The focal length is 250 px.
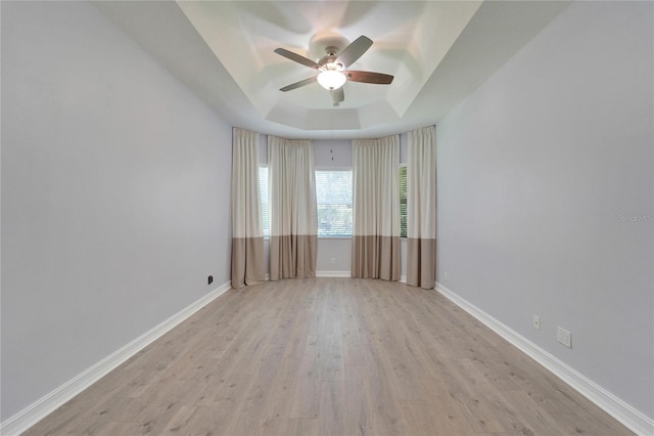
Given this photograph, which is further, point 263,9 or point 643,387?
point 263,9

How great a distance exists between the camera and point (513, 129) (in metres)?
2.34

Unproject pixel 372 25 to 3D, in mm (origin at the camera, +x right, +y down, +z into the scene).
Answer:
(432, -1831, 2379)

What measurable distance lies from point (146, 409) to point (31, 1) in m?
2.50

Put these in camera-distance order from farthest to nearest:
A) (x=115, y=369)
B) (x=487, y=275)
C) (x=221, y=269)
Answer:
(x=221, y=269)
(x=487, y=275)
(x=115, y=369)

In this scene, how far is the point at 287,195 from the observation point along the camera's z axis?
15.4 ft

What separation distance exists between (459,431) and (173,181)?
3.13 m

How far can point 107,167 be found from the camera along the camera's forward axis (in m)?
1.92

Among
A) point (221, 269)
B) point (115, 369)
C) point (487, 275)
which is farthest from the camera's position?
point (221, 269)

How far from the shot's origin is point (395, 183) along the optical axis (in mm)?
4520

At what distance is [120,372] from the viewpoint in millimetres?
1907

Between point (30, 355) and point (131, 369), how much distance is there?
0.65m

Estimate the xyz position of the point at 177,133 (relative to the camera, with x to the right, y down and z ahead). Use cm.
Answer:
(-164, -93, 275)

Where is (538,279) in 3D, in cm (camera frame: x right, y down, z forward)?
(175, 51, 207)

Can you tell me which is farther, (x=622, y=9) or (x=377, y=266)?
(x=377, y=266)

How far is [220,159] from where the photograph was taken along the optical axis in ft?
12.3

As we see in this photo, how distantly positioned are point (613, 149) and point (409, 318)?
7.33ft

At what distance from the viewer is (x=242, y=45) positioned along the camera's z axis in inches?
103

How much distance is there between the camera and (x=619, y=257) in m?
1.49

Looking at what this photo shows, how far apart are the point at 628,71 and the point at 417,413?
92.6 inches

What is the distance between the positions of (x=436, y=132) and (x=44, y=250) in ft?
14.9

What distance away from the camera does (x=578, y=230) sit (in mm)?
1726

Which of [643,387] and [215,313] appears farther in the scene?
[215,313]
